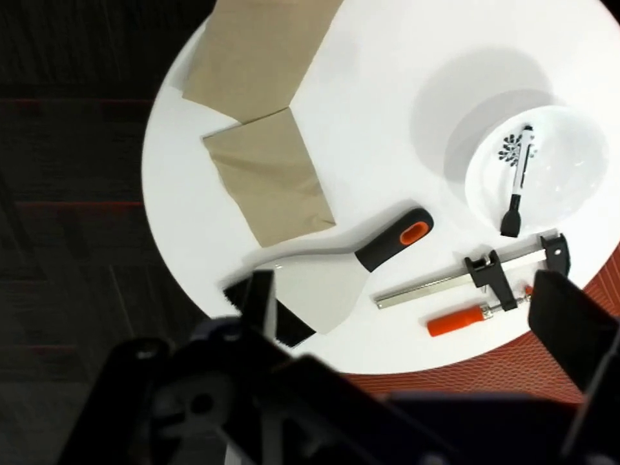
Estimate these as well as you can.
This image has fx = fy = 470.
Along the camera's viewing axis, the round white table at (379, 149) is 0.537 m out.
The range from the camera to pixel (518, 47) is 0.474 m.
The range offset of pixel (74, 237) beyond the marker at (520, 172) is 1.041 m.
